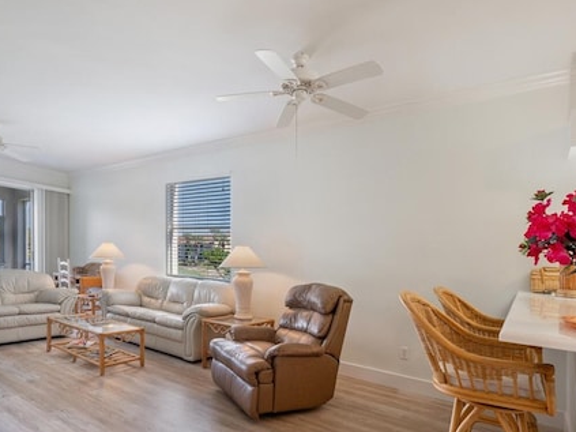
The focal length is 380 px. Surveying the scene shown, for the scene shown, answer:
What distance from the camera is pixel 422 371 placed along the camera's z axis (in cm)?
374

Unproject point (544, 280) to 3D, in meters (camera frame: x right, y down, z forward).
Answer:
(1.99, 0.52, 3.24)

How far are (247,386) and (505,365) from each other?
1.90 m

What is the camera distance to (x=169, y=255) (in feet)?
19.6

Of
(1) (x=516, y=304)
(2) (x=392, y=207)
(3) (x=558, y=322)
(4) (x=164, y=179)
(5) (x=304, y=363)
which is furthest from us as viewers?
(4) (x=164, y=179)

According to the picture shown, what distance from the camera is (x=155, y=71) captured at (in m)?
3.26

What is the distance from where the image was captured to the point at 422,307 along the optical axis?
203cm

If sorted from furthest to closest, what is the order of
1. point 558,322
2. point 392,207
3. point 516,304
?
1. point 392,207
2. point 516,304
3. point 558,322

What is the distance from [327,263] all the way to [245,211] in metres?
1.39

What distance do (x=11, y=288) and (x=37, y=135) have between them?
2.31 m

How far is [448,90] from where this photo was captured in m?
3.80

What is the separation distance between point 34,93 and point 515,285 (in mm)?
4839

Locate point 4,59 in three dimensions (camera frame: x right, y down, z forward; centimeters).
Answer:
(-236, -130, 299)

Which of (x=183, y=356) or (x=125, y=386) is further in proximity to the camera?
(x=183, y=356)

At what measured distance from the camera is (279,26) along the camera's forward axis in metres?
2.69

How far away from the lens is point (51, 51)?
289cm

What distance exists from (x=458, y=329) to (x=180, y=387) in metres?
2.60

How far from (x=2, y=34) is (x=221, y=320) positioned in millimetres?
3290

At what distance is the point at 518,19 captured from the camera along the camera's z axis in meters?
2.75

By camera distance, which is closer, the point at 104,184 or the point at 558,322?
the point at 558,322

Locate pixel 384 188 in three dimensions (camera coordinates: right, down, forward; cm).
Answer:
(97, -27, 411)

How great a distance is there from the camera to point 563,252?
1.38 metres

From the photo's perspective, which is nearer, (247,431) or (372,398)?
(247,431)
